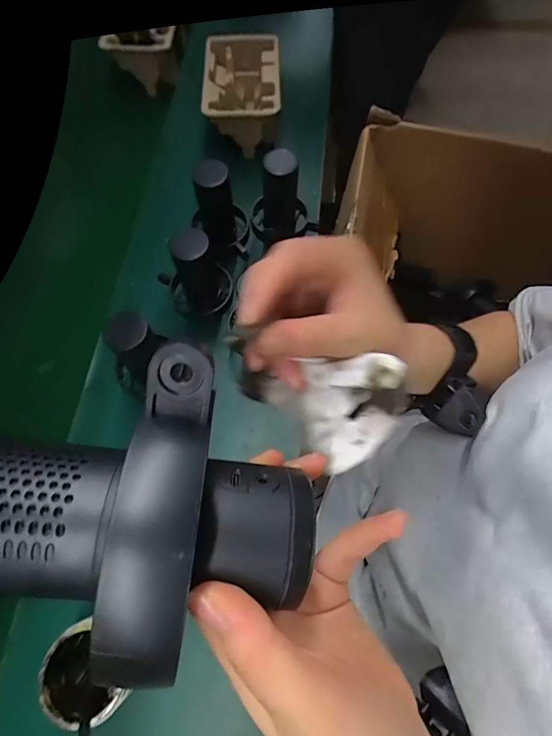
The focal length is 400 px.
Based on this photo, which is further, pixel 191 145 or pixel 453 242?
pixel 453 242

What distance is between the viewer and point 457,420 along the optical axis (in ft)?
0.915

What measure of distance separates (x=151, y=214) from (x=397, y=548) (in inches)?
35.27

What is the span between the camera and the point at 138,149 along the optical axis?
0.882 metres

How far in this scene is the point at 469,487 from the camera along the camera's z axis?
279 mm

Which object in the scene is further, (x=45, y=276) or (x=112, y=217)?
(x=45, y=276)

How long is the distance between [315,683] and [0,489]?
12.1 centimetres

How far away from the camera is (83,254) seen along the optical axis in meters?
1.088

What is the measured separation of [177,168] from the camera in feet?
2.742

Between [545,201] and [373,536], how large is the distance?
84.0 cm

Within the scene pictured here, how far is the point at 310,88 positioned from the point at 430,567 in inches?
38.51

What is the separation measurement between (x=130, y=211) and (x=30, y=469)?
3.206ft

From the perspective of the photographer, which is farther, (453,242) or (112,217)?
(112,217)

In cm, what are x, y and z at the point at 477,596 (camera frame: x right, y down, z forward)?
(10.8, 12.3, 21.7)

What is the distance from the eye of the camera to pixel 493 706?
18.7 centimetres

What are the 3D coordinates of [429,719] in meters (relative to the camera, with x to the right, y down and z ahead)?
(0.086, 0.197, 0.227)

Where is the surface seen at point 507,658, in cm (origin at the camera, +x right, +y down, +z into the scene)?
(10.9, 13.6, 19.0)

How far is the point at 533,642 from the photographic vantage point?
0.611 ft

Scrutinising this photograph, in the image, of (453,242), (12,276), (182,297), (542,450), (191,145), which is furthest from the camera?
(12,276)

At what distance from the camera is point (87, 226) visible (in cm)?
103.4

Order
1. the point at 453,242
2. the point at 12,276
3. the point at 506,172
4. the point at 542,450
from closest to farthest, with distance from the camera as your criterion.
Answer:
the point at 542,450 < the point at 506,172 < the point at 453,242 < the point at 12,276

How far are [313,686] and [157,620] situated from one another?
0.182 feet

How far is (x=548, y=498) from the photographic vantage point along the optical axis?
0.207 meters
